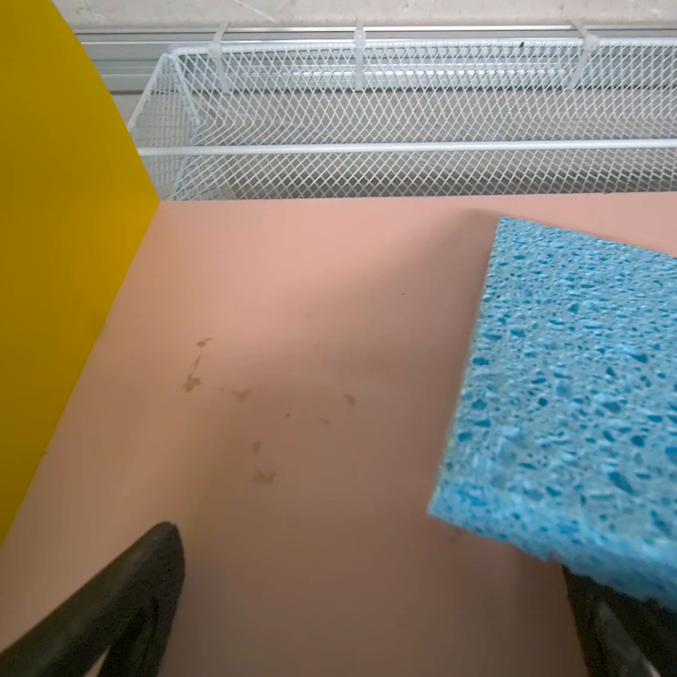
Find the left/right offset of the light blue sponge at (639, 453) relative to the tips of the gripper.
5.1 centimeters right.
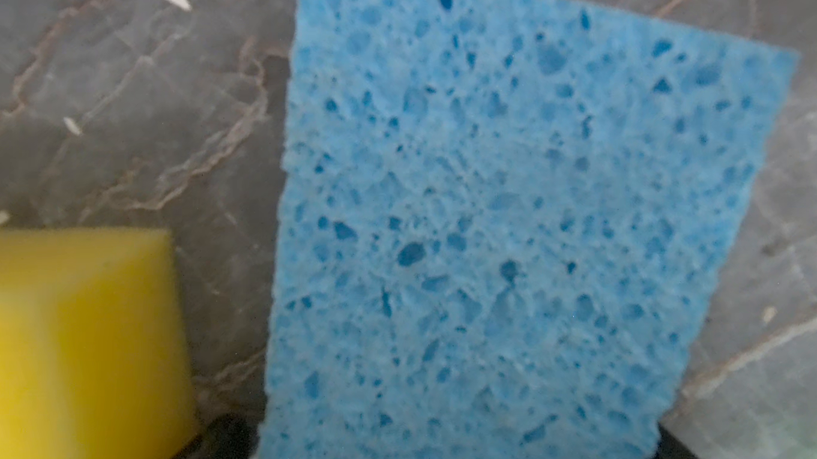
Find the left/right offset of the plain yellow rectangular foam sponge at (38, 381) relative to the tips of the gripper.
5.8 centimeters left.
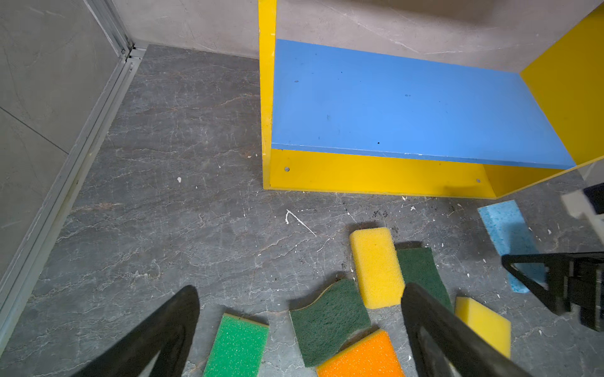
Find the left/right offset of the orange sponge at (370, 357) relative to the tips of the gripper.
9.8 centimeters right.
